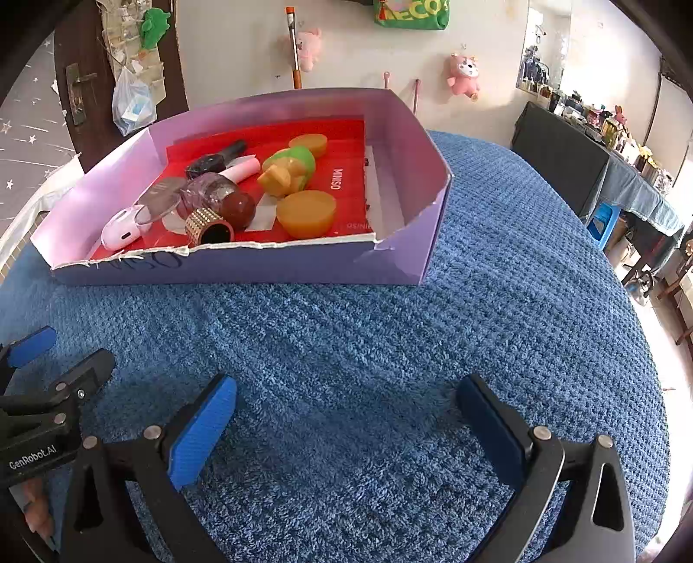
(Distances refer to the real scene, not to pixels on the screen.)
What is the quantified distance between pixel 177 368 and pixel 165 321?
0.03 metres

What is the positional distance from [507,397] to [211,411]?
0.415ft

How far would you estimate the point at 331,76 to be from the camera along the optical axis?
35.86 inches

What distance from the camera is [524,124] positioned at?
3.028 feet

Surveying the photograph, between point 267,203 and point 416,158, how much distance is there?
0.12 m

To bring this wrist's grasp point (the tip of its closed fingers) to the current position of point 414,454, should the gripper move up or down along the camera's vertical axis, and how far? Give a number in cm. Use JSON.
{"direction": "down", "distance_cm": 2.5}

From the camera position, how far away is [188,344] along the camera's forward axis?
11.9 centimetres

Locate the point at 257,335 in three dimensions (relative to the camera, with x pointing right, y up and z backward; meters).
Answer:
(-0.044, -0.017, -0.123)

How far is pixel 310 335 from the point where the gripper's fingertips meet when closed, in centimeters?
2.8

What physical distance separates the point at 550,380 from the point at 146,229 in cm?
29.9

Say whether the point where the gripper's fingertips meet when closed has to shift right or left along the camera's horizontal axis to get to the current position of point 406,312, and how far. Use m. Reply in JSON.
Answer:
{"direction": "right", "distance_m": 0.029}

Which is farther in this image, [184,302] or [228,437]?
[184,302]

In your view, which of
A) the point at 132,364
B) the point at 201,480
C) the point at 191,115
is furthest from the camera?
the point at 191,115

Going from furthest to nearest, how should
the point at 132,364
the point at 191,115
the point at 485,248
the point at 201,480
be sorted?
the point at 191,115, the point at 485,248, the point at 132,364, the point at 201,480

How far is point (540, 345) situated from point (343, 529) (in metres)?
0.13

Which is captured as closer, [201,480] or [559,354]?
[201,480]

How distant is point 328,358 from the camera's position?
11.6cm

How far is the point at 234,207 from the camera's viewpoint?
0.512 ft

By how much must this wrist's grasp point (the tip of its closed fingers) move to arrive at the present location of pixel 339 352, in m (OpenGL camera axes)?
(-0.005, 0.013, 0.011)

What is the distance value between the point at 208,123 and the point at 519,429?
14.62 inches

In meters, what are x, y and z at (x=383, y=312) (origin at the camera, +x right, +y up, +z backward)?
(0.018, -0.006, -0.131)

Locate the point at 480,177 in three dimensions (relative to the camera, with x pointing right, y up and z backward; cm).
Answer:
(13.8, 12.7, -22.8)

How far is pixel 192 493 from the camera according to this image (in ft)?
0.25

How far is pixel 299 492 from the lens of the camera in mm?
83

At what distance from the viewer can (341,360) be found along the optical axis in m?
0.12

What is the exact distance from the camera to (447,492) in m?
0.08

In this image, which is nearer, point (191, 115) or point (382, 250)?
point (382, 250)
